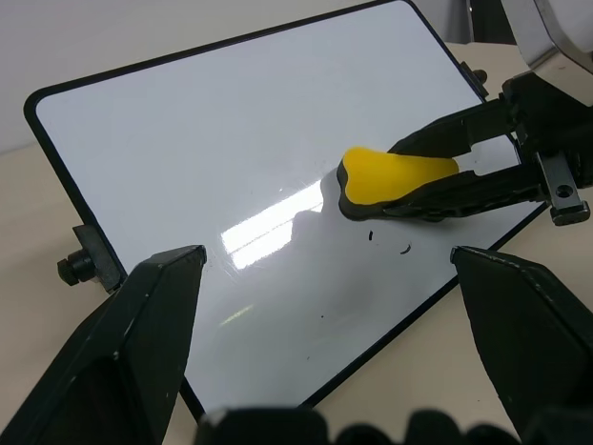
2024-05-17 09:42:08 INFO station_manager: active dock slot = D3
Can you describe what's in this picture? A black robotic gripper holds a yellow eraser with a dark base against a black-edged whiteboard that has a few small dark marks on it, with another gripper's fingers in the foreground.
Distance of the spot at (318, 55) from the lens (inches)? 9.8 in.
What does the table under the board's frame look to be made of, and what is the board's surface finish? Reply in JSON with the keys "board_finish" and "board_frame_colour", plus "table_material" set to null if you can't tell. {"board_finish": "smooth, glossy white coating", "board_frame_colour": "black", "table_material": null}
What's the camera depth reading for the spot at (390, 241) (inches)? 8.4 in.
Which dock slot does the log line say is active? The active dock slot is D3.
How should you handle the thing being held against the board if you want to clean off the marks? Keep a firm grip on it and wipe its dark underside over the marks with light, even pressure.
